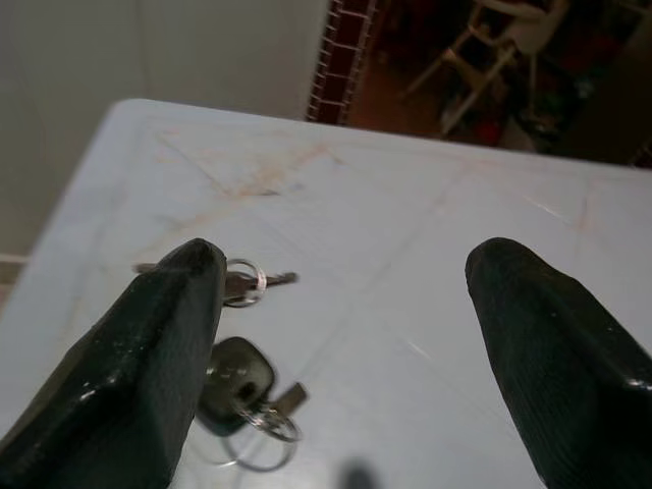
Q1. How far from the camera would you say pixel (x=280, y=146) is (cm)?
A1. 32.9 cm or so.

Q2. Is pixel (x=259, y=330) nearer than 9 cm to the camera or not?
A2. No

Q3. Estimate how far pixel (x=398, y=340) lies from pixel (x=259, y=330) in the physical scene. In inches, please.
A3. They're about 2.8 in apart.

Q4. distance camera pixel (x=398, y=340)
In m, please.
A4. I'd say 0.213 m.

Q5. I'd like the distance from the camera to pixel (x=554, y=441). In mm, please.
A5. That's 67 mm.

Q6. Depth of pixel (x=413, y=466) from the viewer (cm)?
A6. Around 16.7 cm.

